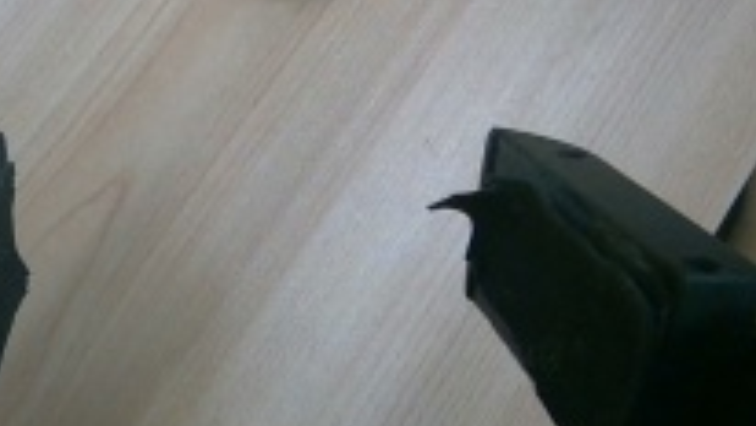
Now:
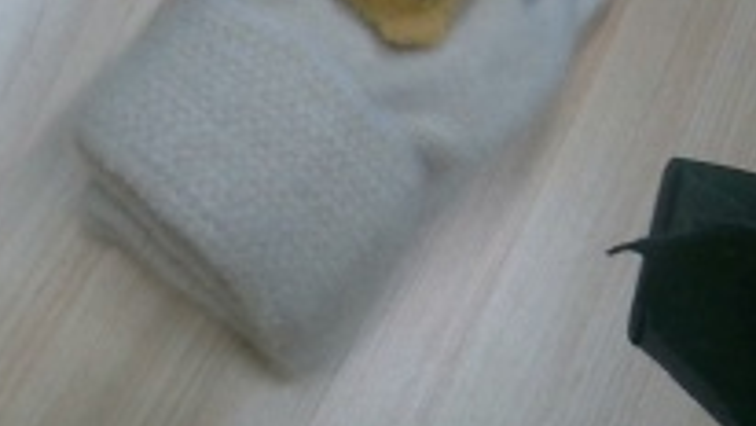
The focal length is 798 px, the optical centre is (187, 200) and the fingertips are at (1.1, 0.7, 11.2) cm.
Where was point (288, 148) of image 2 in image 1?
out of view
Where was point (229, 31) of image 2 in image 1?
out of view
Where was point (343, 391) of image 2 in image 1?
[343, 10]
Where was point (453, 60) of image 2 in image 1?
out of view
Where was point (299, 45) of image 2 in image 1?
out of view
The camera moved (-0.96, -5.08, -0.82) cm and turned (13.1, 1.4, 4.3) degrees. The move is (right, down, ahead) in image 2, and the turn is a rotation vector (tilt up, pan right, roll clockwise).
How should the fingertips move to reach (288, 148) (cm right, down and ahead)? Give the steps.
In image 1: out of view, so can't triangulate
Estimated depth ≈ 17.5 cm
Right of the camera = (x − centre x) × depth ÷ focal length = (288 − 187) × 17.5 ÷ 798 = 2.2 cm
Down from the camera = (y − centre y) × depth ÷ focal length = (148 − 200) × 17.5 ÷ 798 = -1.1 cm
From the fingertips = (right, down, depth) − fingertips = (2.2, -1.1, 17.5) − (1.1, 0.7, 11.2) = (1.1, -1.8, 6.3) cm
If I closed now, would that point be between the fingertips? no
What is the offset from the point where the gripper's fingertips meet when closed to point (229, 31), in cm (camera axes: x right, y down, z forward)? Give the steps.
In image 1: out of view, so can't triangulate
Estimated depth ≈ 17.8 cm
Right of the camera = (x − centre x) × depth ÷ focal length = (229 − 187) × 17.8 ÷ 798 = 0.9 cm
Down from the camera = (y − centre y) × depth ÷ focal length = (31 − 200) × 17.8 ÷ 798 = -3.8 cm
From the fingertips = (right, down, depth) − fingertips = (0.9, -3.8, 17.8) − (1.1, 0.7, 11.2) = (-0.2, -4.5, 6.6) cm
If I closed now, would that point be between the fingertips? no
